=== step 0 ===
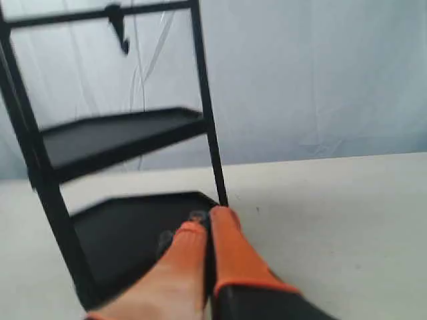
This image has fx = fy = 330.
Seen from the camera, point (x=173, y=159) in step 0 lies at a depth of 31.6 inches.
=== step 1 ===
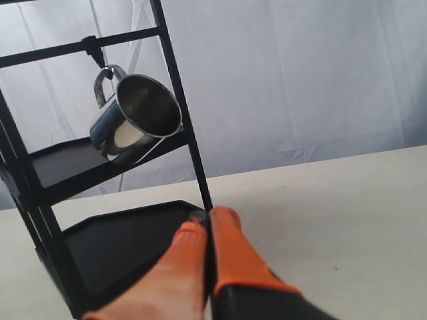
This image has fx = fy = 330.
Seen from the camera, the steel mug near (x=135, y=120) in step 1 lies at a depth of 13.8 inches.
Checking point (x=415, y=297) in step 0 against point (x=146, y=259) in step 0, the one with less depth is point (x=415, y=297) in step 0.
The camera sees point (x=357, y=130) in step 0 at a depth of 27.1 inches.
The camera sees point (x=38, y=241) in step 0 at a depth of 22.3 inches.
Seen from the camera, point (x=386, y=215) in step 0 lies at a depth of 18.9 inches.
